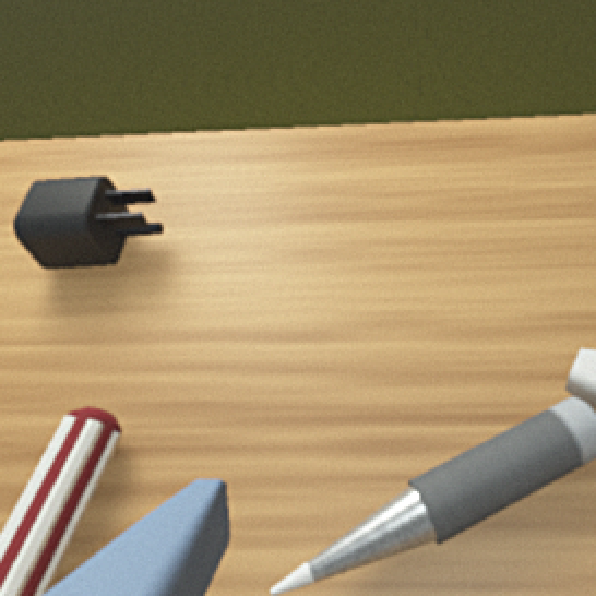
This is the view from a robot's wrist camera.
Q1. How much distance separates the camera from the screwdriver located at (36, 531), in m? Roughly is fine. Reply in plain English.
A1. The camera sees the screwdriver located at (36, 531) at a depth of 0.16 m.

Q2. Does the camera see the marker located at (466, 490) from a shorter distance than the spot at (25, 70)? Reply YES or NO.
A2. YES

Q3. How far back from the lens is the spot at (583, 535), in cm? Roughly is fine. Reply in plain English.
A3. Seen from the camera, the spot at (583, 535) lies at a depth of 14 cm.

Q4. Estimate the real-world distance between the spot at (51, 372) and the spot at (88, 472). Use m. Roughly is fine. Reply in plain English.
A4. The spot at (88, 472) lies at a distance from the spot at (51, 372) of about 0.05 m.

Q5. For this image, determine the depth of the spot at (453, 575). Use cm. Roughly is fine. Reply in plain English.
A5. Along the camera's viewing axis, the spot at (453, 575) is 15 cm out.

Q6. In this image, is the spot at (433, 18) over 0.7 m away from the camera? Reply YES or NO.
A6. YES

